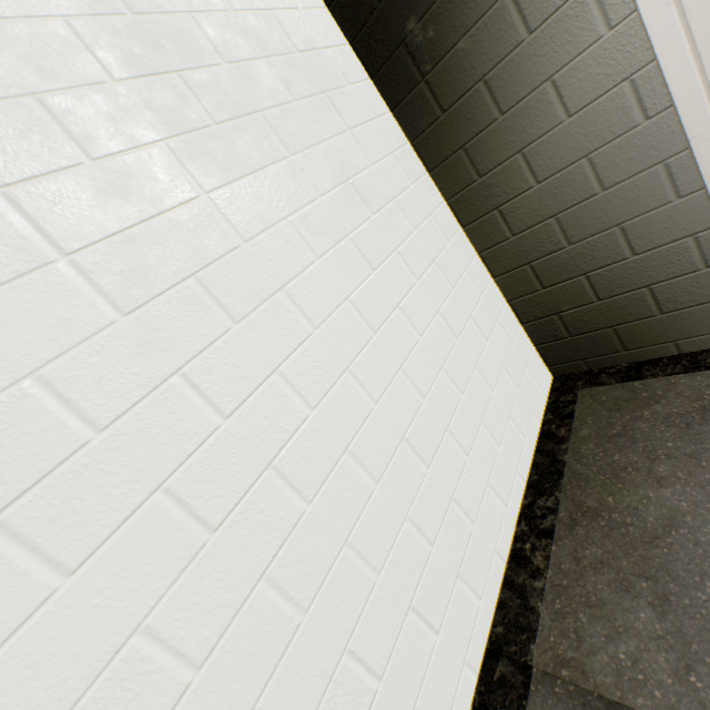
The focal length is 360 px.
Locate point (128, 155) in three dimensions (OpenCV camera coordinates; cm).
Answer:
(-58, -51, 90)

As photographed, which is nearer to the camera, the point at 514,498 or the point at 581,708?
the point at 581,708

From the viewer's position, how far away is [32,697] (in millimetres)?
595

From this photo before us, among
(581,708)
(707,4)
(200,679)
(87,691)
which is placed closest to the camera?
(87,691)

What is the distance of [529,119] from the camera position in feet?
4.88

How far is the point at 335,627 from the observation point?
3.13ft

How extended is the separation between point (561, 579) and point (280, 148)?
1851mm

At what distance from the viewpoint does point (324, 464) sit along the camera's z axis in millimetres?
1049

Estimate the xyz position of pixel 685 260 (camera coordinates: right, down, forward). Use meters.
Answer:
(1.41, -0.41, 1.52)

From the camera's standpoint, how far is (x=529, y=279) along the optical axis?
190cm

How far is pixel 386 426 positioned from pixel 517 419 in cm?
93

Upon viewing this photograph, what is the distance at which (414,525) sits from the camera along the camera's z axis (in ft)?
3.98

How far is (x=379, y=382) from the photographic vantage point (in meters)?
1.27

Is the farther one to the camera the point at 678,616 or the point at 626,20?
the point at 626,20

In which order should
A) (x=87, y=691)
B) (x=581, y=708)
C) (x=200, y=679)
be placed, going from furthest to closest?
(x=581, y=708)
(x=200, y=679)
(x=87, y=691)

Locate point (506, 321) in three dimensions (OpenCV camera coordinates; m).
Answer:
(0.85, -0.19, 2.00)

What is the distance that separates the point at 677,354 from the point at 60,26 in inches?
103

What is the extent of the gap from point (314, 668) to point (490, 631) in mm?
774

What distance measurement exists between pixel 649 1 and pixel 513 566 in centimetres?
204

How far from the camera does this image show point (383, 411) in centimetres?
125

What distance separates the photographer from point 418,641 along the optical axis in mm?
1113

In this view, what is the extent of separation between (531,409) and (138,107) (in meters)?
2.08
